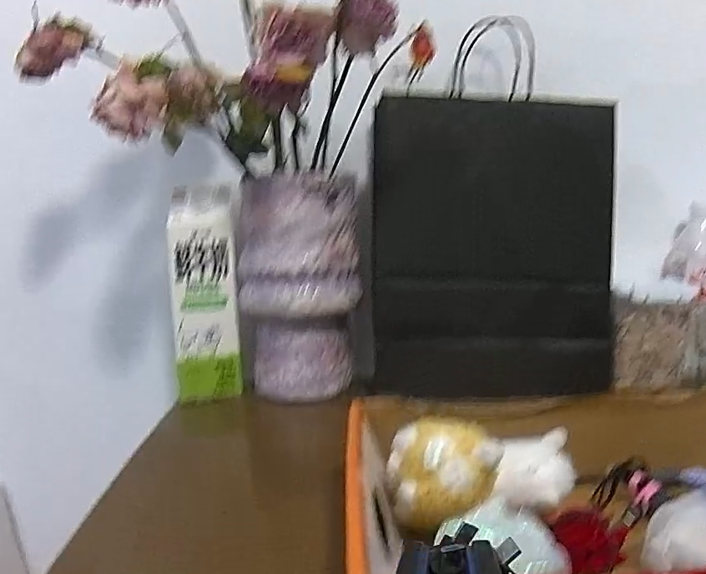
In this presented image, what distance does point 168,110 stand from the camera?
582 mm

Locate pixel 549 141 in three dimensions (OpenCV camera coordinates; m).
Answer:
(0.202, -0.160, 0.629)

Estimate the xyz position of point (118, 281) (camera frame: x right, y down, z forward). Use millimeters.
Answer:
(-307, -17, 780)

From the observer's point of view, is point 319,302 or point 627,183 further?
point 627,183

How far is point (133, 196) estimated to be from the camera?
0.766m

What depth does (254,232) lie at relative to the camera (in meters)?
0.651

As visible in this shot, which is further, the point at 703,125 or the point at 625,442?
the point at 703,125

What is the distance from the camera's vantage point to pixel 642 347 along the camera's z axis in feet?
2.149

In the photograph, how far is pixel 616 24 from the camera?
2.327 feet

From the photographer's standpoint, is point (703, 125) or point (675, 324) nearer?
point (675, 324)

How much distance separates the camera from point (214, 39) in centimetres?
73.6

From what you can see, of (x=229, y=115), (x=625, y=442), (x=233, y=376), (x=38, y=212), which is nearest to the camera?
(x=625, y=442)

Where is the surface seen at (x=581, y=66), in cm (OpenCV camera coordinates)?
(27.5, -29.1, 72.1)

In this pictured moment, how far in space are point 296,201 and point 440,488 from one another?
384 millimetres

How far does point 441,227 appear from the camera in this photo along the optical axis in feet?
2.128

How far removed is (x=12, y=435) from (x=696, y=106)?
106.4 centimetres

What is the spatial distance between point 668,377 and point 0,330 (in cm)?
89.3

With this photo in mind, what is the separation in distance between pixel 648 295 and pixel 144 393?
644mm

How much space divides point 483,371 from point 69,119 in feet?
2.040

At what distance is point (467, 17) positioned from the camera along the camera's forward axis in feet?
2.363

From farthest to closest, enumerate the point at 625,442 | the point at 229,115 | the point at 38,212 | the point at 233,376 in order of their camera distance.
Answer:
the point at 38,212 → the point at 233,376 → the point at 229,115 → the point at 625,442

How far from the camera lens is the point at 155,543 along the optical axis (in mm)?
384
